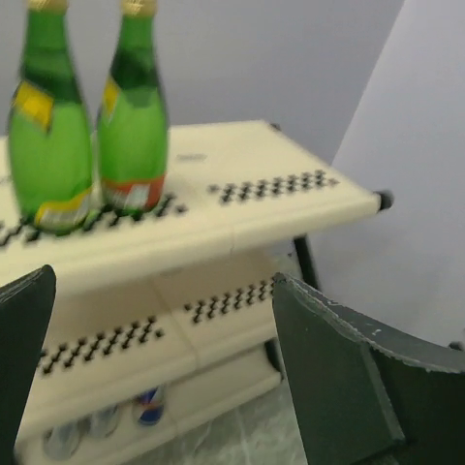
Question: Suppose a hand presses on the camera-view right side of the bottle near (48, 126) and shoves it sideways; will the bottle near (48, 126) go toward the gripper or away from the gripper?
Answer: Away from the gripper

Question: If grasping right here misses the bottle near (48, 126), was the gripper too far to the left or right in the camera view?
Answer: Right

